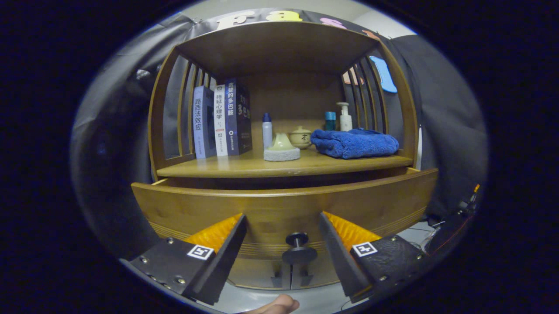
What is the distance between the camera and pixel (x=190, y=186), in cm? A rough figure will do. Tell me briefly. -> Roughly 21 centimetres.
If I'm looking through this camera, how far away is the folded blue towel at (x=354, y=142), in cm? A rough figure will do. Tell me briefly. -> That's 24 centimetres.
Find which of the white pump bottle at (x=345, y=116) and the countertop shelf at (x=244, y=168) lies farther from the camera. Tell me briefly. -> The white pump bottle is the more distant one.
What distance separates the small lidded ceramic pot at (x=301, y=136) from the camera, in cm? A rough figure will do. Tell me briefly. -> Somewhere near 43 centimetres.
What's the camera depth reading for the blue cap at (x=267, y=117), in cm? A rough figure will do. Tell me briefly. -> Around 44 centimetres.
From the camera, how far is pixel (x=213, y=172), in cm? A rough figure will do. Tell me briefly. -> Close to 21 centimetres.
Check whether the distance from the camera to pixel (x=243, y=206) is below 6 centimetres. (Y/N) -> N.
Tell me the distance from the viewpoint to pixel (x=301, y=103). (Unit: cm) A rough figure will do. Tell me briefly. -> It's 52 centimetres away.
